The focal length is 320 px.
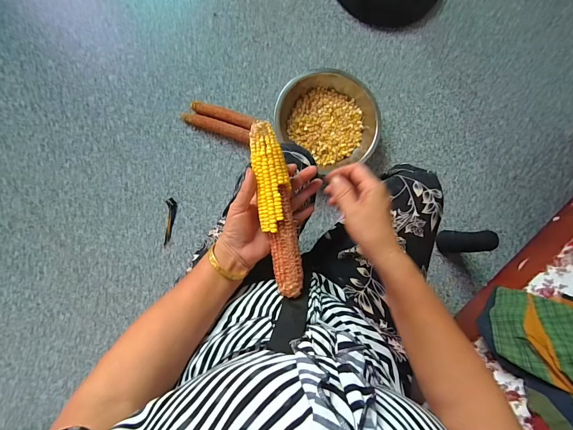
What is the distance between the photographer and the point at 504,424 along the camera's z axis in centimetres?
29.2

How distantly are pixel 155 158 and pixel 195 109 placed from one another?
0.17 m

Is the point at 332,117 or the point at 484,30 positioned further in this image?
the point at 484,30

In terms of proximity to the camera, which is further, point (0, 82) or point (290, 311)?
point (0, 82)

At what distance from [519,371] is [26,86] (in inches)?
48.76

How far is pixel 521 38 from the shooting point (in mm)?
996

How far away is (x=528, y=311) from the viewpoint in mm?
545

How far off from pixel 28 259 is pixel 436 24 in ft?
4.26

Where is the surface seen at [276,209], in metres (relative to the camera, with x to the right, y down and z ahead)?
(-0.012, -0.006, 0.383)

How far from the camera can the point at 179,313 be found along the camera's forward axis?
34.5 cm

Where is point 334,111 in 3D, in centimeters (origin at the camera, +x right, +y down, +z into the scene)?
(13.4, -28.5, 87.8)

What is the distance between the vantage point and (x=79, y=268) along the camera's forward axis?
0.80m

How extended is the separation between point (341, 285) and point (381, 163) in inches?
21.20

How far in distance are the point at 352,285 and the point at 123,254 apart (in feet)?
2.02

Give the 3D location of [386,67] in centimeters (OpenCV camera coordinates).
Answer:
(29.5, -43.5, 93.7)

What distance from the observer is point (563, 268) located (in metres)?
0.64

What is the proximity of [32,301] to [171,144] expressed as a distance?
512 millimetres

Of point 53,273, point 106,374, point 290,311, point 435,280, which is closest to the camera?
point 106,374

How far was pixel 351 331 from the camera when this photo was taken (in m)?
0.40

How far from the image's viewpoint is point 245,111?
879 mm

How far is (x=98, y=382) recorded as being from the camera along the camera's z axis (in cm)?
28.7

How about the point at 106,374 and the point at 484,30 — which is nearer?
the point at 106,374

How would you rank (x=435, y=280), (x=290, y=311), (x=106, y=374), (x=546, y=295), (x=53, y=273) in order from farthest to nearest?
(x=435, y=280)
(x=53, y=273)
(x=546, y=295)
(x=290, y=311)
(x=106, y=374)
